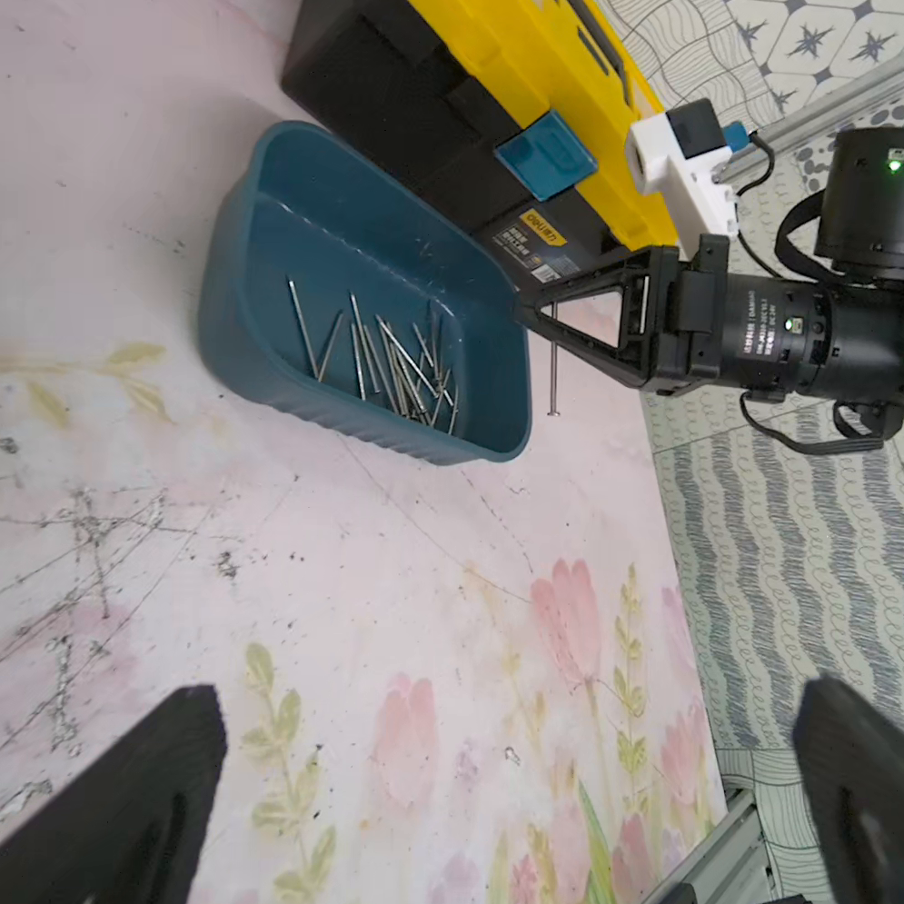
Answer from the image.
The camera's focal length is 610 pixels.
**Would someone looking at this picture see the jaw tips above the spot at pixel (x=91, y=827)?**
Yes.

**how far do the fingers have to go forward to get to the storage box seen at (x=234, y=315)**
Close to 8.6 in.

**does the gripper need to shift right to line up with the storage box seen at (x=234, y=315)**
no

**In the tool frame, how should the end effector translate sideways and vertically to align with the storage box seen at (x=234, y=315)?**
Move 5.3 in to the left and 1.0 in down.

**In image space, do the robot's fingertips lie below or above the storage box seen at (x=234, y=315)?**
The robot's fingertips appear below the storage box seen at (x=234, y=315) in the photo.

